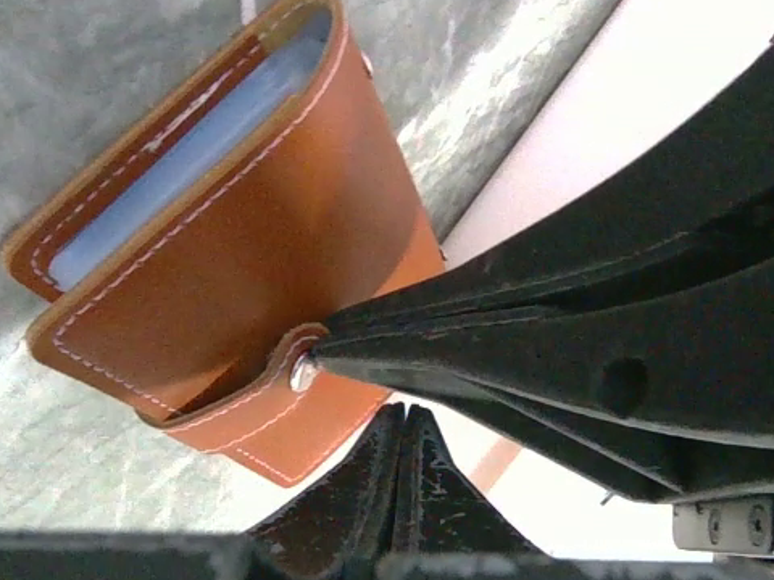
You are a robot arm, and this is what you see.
The approach-axis offset between the TCP and the card holder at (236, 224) is 0.007 meters.
Measured sideways from the fingers, the position of the card holder is 0.028 meters left.
